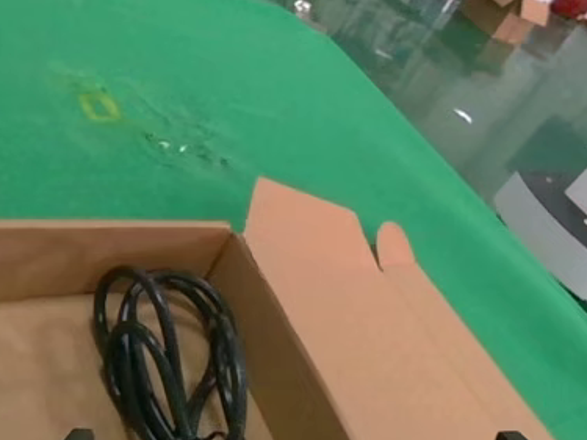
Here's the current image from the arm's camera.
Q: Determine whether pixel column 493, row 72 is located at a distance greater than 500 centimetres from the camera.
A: No.
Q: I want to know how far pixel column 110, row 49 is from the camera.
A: About 57.1 centimetres.
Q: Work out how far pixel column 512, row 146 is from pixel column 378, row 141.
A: About 292.6 centimetres.
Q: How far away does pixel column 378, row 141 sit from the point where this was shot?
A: About 69.5 centimetres.
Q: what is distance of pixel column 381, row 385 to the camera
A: About 36.8 centimetres.
